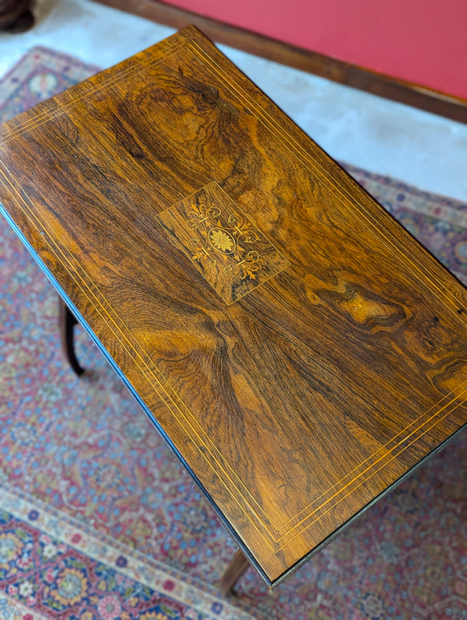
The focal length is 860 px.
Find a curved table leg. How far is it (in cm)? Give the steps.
Pixel: (68, 335)
Edge pixels: (60, 297), (78, 376)
Apparent size = sqrt((78 - 60)^2 + (376 - 297)^2) = 81 px
Real size: about 18.0 cm
Depth = focal length * real size / apparent size = 860 * 18.0 / 81 = 191.1 cm
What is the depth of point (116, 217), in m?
1.642
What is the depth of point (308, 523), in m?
1.412
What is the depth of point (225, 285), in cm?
158.9
